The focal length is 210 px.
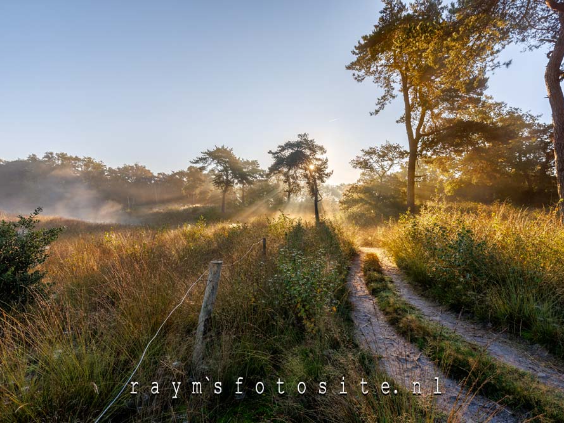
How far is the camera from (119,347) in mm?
2617

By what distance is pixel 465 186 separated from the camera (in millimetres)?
23707

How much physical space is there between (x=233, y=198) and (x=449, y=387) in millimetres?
46643

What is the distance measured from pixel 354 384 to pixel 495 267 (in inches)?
156

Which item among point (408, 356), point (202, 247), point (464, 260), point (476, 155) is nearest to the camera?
point (408, 356)

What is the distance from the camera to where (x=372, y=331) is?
3.61 m

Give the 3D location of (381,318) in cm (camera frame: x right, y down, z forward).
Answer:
(192, 206, 398)

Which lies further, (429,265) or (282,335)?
(429,265)

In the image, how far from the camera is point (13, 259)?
12.1 ft

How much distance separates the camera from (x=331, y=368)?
7.29 ft

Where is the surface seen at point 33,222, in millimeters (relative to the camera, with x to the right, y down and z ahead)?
(-4666, 222, 4059)

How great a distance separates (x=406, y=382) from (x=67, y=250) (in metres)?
9.57

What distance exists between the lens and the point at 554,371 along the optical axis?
237cm

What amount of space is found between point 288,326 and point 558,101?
11120 mm

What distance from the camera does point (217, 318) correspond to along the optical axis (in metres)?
3.27

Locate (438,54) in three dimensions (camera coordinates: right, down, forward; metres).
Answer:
(6.18, -6.20, 8.17)

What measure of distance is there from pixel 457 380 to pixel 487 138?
16695mm

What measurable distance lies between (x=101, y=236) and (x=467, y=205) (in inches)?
916

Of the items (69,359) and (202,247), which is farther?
(202,247)

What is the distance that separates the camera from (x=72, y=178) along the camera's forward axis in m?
45.8

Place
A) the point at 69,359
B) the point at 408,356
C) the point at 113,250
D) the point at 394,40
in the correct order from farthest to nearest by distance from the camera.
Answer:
the point at 394,40
the point at 113,250
the point at 408,356
the point at 69,359

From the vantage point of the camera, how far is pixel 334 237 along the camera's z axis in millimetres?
9635

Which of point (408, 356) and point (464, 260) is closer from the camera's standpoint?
point (408, 356)
